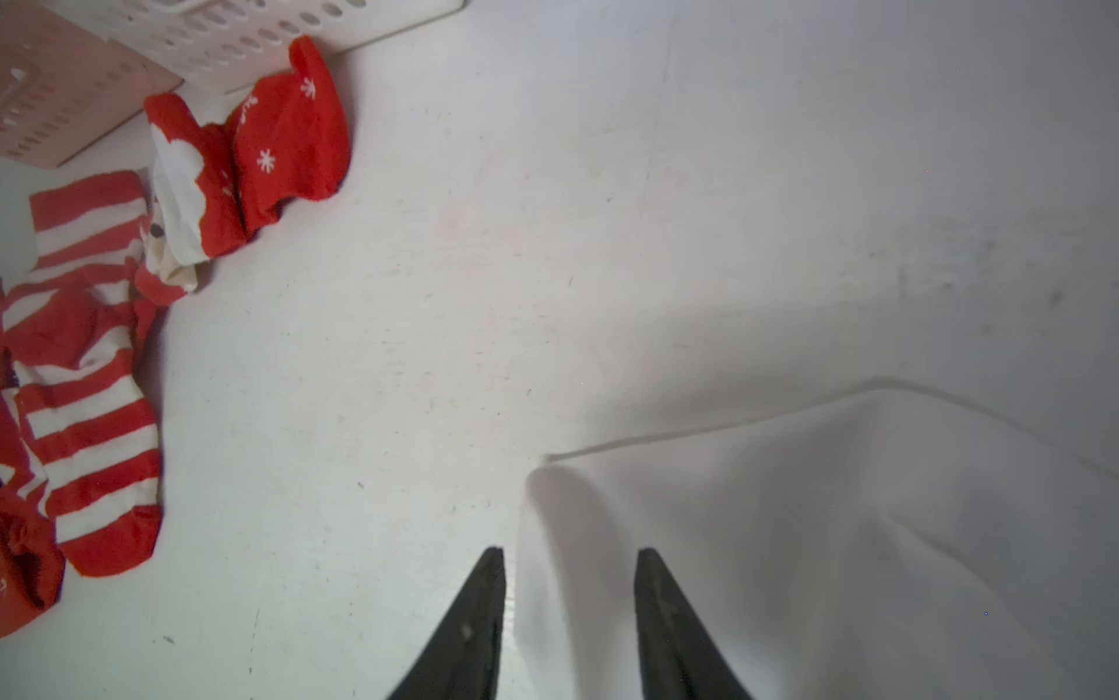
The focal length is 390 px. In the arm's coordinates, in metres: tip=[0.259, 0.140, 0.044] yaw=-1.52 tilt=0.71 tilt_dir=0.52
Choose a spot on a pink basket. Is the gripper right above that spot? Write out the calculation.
Pink basket: at (102, 83)
Spot straight below the gripper: (600, 536)
Gap right in the picture ≈ -0.337 m
Gap up in the picture ≈ 0.236 m
Picture right, in the arm's axes = (cos(yaw), sin(yaw)) = (cos(-1.52), sin(-1.52)) = (0.051, -0.999)
Picture up, in the arm's axes = (-sin(yaw), cos(yaw)) = (0.999, 0.051)
Move = gap right × picture right + gap up × picture up = -0.337 × (0.051, -0.999) + 0.236 × (0.999, 0.051) = (0.219, 0.349) m
Target = tip + move = (0.259, 0.140) + (0.219, 0.349) = (0.478, 0.489) m
Distance to move = √(0.219² + 0.349²) = 0.412 m
Lined up (within 0.02 m)? 0.412 ≥ 0.02, so no
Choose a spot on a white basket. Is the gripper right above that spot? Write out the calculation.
White basket: at (223, 42)
Spot straight below the gripper: (600, 536)
Gap right in the picture ≈ -0.193 m
Gap up in the picture ≈ 0.210 m
Picture right, in the arm's axes = (cos(yaw), sin(yaw)) = (cos(-1.52), sin(-1.52)) = (0.051, -0.999)
Picture up, in the arm's axes = (-sin(yaw), cos(yaw)) = (0.999, 0.051)
Move = gap right × picture right + gap up × picture up = -0.193 × (0.051, -0.999) + 0.210 × (0.999, 0.051) = (0.200, 0.204) m
Target = tip + move = (0.259, 0.140) + (0.200, 0.204) = (0.459, 0.344) m
Distance to move = √(0.200² + 0.204²) = 0.286 m
Lined up (within 0.02 m)? 0.286 ≥ 0.02, so no
